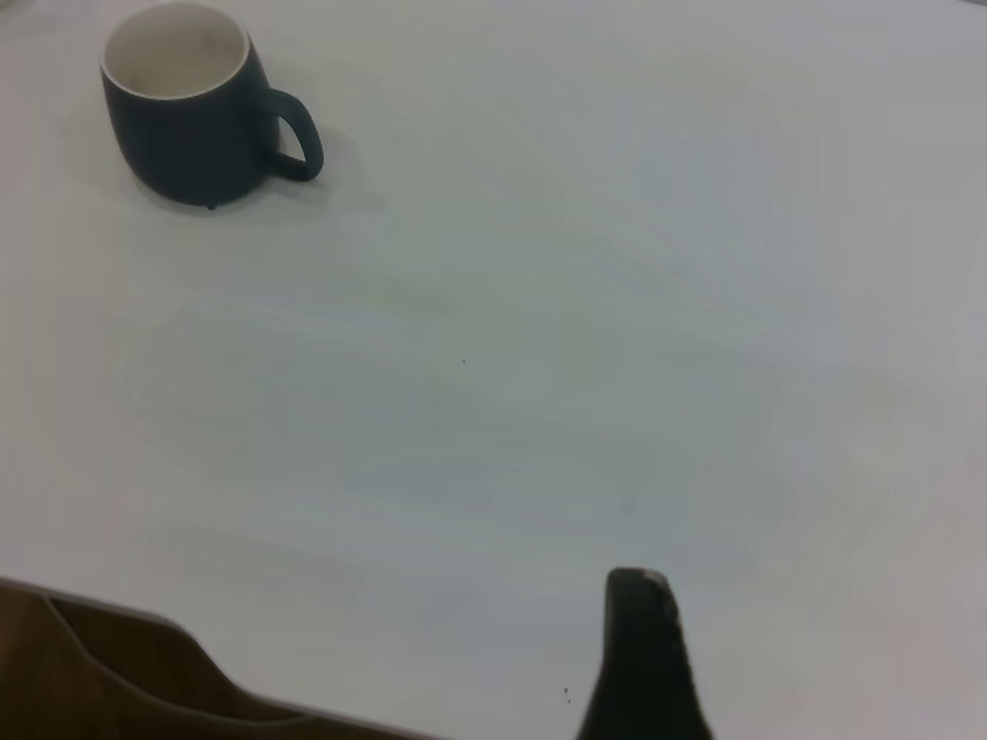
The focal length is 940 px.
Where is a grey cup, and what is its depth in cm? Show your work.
Location: (193, 108)
Opposite edges: (112, 128), (267, 82)
Size in pixels = √((267 - 112)² + (128 - 82)²) = 162 px
True size ≈ 9.2 cm
Depth = focal length × true size / size in pixels = 940 × 9.2 / 162 = 53.4 cm
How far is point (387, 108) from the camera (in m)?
0.624
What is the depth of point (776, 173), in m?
0.604
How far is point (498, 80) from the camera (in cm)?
63.9
